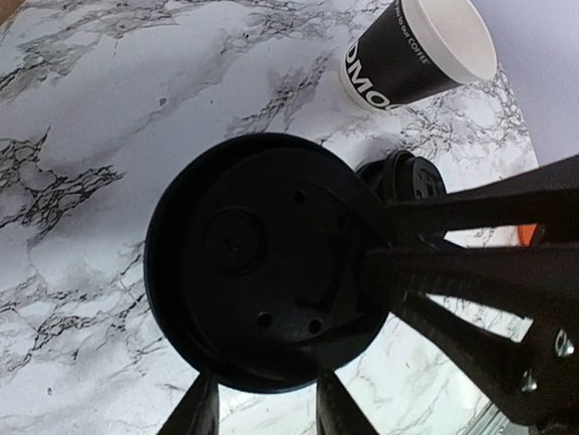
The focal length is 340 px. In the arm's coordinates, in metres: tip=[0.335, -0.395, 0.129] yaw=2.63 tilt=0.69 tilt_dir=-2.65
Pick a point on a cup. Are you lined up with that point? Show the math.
Cup: pixel (428, 46)
Going straight down, the gripper lands at: (266, 384)
Gap right in the image ≈ 0.121 m
Gap up in the image ≈ 0.162 m
Image right, in the arm's axes = (cos(yaw), sin(yaw)) = (cos(2.63), sin(2.63)) = (-0.872, 0.490)
Image up, in the arm's axes = (-sin(yaw), cos(yaw)) = (-0.490, -0.872)
Move = gap right · image right + gap up · image up = 0.121 · (-0.872, 0.490) + 0.162 · (-0.490, -0.872) = (-0.185, -0.082) m
New position = tip + move = (0.335, -0.395) + (-0.185, -0.082) = (0.150, -0.477) m
Distance to move = √((-0.185)² + (-0.082)²) = 0.202 m
Lined up (within 0.02 m)? 0.202 ≥ 0.02, so no
